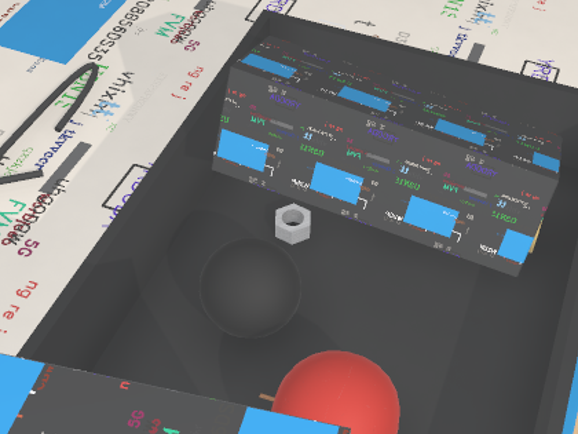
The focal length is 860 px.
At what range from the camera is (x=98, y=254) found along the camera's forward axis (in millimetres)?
544

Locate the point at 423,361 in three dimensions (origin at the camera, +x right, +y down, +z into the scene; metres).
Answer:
(0.090, 0.097, 0.572)

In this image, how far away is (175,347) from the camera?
58.2cm

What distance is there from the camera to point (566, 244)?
64.2 cm

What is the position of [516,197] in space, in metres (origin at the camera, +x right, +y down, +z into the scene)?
(0.137, -0.012, 0.512)

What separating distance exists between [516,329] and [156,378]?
24.7cm

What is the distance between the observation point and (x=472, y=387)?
0.557 m

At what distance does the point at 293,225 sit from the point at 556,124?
0.225 meters

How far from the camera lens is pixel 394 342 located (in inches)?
22.95

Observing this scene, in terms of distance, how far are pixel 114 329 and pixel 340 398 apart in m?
0.192

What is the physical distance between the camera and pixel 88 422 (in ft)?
1.022

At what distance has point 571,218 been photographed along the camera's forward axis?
0.661m

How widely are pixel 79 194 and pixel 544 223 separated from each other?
359 millimetres

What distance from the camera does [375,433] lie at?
465 mm
